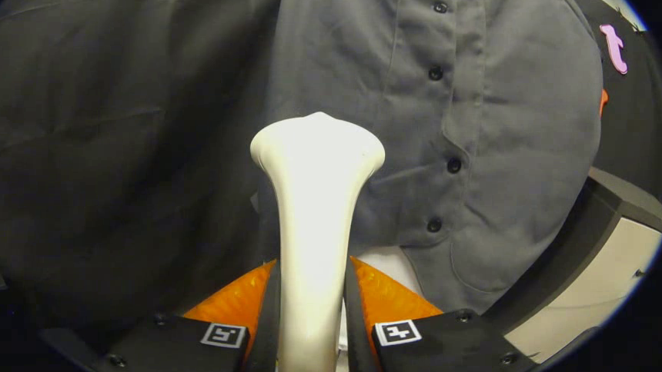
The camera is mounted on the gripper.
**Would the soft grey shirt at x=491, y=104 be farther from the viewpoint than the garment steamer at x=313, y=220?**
Yes

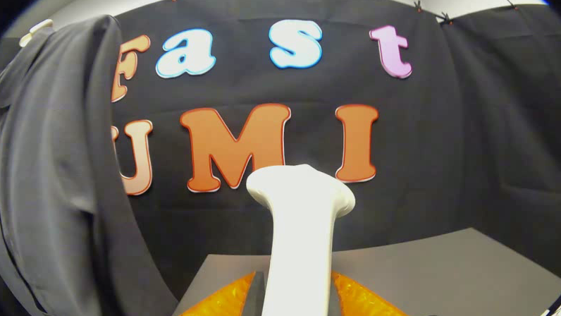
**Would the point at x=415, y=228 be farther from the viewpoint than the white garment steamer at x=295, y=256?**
Yes

